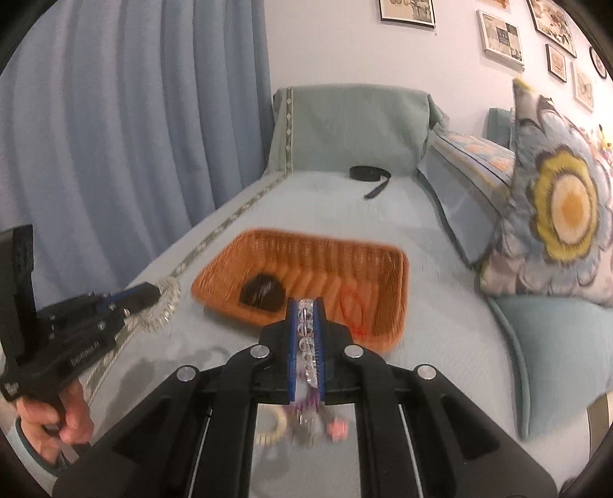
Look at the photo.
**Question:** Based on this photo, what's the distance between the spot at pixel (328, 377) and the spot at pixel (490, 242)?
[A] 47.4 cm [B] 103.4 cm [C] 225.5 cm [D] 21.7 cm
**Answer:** A

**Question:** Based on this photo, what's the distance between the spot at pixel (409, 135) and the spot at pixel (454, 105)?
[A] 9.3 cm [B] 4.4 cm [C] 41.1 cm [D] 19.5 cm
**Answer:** C

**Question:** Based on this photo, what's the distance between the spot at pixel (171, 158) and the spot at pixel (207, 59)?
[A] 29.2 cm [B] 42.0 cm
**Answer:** B

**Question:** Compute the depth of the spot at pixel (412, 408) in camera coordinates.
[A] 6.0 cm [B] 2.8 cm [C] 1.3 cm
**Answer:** A

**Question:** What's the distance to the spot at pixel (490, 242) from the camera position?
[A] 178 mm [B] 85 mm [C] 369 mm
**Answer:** C

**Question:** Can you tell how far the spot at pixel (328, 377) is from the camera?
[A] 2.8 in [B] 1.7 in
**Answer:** A

